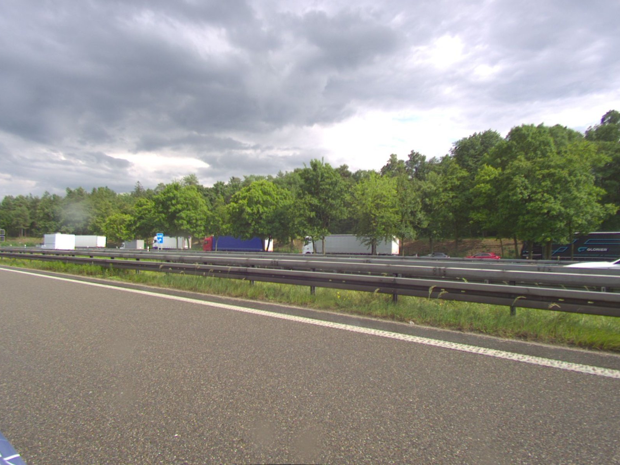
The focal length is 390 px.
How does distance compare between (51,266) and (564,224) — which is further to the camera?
(564,224)

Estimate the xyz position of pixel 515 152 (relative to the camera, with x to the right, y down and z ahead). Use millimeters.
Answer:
(17703, -6746, 34585)

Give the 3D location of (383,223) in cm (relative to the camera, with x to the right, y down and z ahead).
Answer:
(744, -95, 4038)

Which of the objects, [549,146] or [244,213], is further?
[244,213]

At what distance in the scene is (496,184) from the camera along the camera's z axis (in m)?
34.1

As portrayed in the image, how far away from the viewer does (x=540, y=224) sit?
31.0 meters

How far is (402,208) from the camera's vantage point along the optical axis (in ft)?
148

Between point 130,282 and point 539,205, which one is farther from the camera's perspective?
point 539,205

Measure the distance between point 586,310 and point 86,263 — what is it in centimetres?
1647

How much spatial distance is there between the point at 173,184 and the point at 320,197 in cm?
2785

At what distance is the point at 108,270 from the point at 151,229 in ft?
175

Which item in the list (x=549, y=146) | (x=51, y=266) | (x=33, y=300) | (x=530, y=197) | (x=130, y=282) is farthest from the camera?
(x=549, y=146)

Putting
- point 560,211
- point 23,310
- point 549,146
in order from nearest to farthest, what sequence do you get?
point 23,310
point 560,211
point 549,146

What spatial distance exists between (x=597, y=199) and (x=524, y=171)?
584cm

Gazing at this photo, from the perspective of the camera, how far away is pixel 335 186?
45.4 metres

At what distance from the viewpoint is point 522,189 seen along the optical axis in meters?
30.6

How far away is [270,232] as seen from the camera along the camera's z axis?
161ft

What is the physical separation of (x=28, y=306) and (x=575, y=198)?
33162 millimetres

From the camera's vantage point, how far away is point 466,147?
72.6 m

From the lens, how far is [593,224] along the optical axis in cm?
3110

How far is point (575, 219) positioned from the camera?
28894 millimetres

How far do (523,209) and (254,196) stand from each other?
1164 inches

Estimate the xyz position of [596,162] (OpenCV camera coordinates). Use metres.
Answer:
(21.61, -5.18, 30.65)
